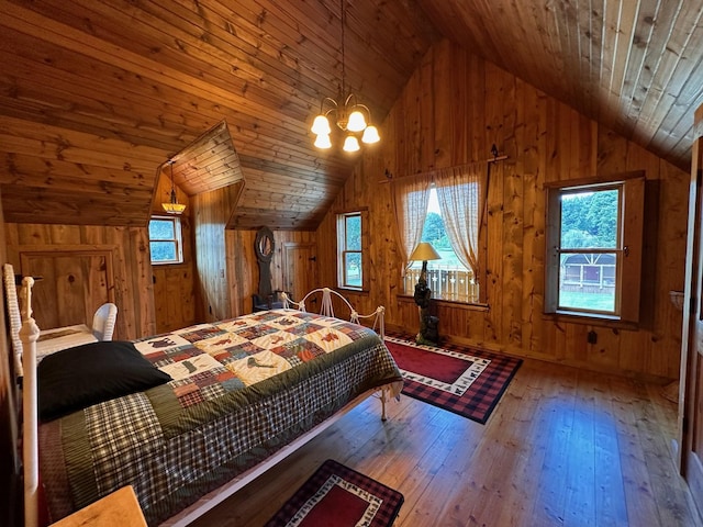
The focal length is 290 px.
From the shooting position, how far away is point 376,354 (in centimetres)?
212

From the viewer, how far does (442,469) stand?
1.82 m

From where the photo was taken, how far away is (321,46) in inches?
117

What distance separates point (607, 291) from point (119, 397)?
4164mm

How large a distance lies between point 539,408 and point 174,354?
2.81 meters

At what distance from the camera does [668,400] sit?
97.4 inches

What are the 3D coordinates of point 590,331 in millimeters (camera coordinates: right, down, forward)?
(2538, 718, 3090)

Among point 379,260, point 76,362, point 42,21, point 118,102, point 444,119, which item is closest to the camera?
point 76,362

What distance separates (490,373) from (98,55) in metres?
4.36

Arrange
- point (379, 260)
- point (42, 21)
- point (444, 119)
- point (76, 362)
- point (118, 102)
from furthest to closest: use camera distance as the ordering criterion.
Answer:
1. point (379, 260)
2. point (444, 119)
3. point (118, 102)
4. point (42, 21)
5. point (76, 362)

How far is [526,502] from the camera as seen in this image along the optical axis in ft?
5.14

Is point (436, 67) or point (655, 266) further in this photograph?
point (436, 67)

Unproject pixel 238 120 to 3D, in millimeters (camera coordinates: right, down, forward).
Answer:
(-1232, -1568, 3182)

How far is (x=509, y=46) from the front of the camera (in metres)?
2.71

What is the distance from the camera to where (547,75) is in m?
2.68

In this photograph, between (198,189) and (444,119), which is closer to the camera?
(444,119)

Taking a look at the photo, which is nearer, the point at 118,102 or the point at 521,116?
the point at 118,102

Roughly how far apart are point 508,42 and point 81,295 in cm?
506

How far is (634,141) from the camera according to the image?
8.95 ft

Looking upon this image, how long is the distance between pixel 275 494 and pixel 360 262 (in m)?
3.65

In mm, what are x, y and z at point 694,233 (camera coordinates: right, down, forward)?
(1821, -160, 1543)

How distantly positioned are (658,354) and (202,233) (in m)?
5.97

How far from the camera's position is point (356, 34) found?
3.08 metres
